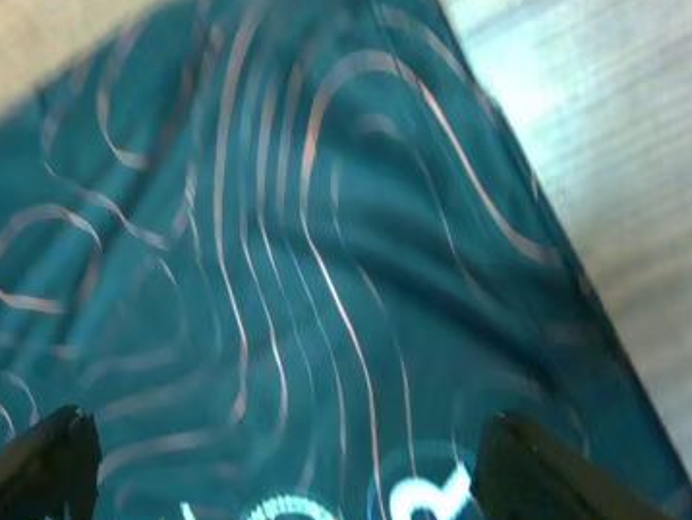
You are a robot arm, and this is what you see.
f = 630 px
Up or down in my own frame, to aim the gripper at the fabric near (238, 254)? down
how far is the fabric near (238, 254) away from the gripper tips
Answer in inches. 5.1 in
